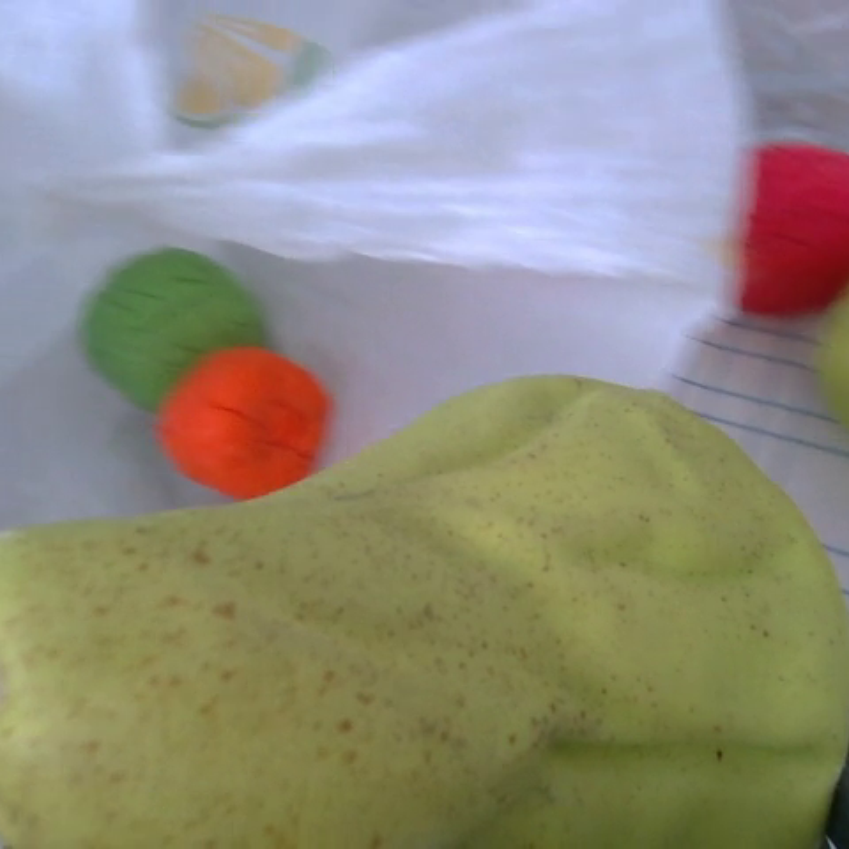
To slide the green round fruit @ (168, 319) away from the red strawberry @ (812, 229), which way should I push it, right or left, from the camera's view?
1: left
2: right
1
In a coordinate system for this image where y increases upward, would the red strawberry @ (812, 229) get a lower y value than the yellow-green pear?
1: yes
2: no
2
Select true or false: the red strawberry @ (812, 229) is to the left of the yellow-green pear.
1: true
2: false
2
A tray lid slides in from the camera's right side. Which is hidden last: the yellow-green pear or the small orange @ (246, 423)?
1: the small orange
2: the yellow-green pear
1
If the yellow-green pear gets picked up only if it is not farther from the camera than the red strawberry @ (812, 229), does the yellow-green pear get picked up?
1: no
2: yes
2
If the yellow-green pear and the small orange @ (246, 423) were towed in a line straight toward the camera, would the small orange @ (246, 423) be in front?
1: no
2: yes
1
